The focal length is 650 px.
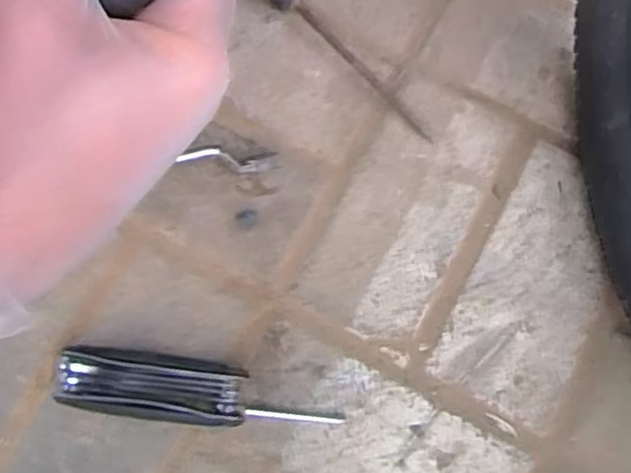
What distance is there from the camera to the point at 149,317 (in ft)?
1.364

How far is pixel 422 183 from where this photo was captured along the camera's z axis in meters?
0.448

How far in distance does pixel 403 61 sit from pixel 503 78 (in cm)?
7.2

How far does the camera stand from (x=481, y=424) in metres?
0.417

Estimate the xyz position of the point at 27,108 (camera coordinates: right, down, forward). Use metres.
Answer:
(-0.072, -0.032, 0.157)

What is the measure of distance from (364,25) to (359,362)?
0.245 metres

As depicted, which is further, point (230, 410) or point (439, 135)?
point (439, 135)

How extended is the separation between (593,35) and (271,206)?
9.25 inches

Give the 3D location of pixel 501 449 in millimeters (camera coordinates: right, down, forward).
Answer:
(116, 134, 413)

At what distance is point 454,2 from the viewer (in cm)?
48.7

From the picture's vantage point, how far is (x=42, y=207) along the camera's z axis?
0.164 metres

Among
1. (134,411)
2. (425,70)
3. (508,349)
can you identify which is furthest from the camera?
(425,70)

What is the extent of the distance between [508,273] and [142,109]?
32.8 cm

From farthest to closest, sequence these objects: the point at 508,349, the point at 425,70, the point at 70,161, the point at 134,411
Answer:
the point at 425,70 > the point at 508,349 > the point at 134,411 > the point at 70,161

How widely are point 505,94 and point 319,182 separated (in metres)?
0.149

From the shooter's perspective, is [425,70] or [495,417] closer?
[495,417]

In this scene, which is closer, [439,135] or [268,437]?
[268,437]

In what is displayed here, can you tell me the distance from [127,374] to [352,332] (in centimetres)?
14.5

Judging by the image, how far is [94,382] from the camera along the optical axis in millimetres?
388

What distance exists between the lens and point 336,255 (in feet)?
1.424

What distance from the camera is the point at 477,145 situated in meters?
0.458

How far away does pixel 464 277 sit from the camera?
438mm

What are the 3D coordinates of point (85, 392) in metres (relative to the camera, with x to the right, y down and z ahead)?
(-0.141, 0.095, 0.388)
